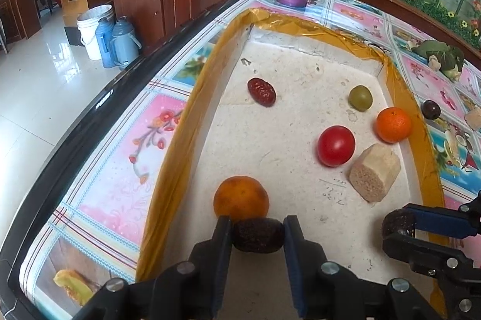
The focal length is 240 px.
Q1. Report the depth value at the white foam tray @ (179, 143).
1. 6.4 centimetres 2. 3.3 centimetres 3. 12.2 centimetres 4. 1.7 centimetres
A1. 3

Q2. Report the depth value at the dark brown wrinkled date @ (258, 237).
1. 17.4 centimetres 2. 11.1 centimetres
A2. 2

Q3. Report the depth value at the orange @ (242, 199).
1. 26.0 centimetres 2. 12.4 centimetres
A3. 2

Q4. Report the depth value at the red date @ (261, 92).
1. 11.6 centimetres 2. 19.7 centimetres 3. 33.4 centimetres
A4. 2

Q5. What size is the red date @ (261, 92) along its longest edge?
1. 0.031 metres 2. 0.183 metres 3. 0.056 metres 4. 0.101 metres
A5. 1

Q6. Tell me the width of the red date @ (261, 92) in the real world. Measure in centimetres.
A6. 2.1 centimetres

